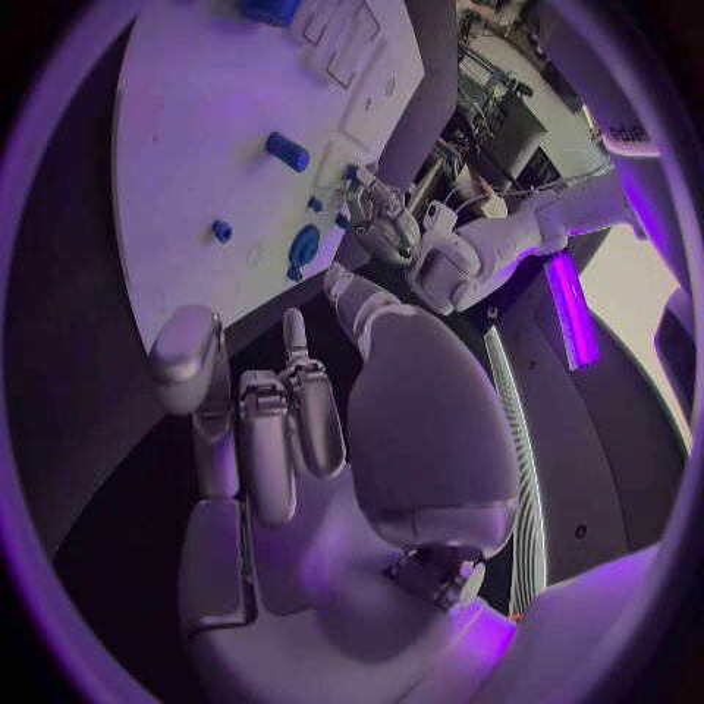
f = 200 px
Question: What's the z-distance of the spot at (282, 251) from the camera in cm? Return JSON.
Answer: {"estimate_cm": 25.5}

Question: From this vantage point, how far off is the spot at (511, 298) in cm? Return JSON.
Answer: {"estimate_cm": 226.4}

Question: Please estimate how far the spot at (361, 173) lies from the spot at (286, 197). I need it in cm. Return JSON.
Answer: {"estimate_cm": 12.5}

